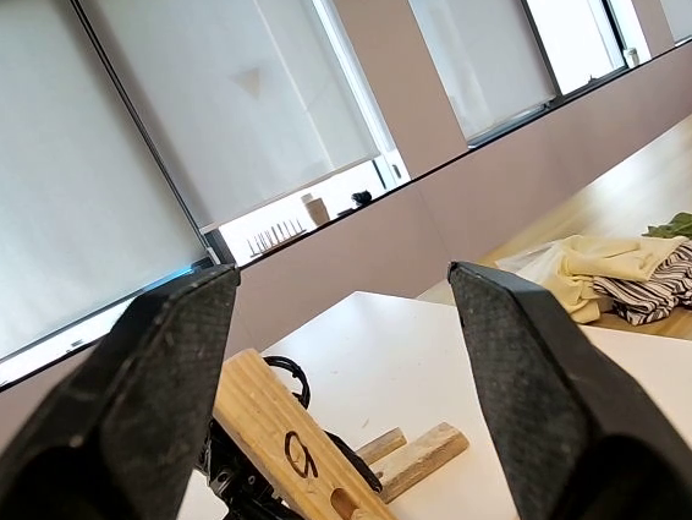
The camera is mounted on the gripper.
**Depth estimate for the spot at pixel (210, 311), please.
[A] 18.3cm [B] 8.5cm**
[B] 8.5cm

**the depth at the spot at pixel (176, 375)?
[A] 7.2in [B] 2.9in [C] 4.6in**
[B] 2.9in

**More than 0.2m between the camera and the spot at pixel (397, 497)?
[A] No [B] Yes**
[B] Yes

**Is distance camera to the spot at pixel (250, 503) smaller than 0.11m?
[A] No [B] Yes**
[A] No

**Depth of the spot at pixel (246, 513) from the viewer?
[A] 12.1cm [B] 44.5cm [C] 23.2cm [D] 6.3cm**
[C] 23.2cm

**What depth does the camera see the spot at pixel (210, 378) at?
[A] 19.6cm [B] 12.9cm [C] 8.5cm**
[C] 8.5cm

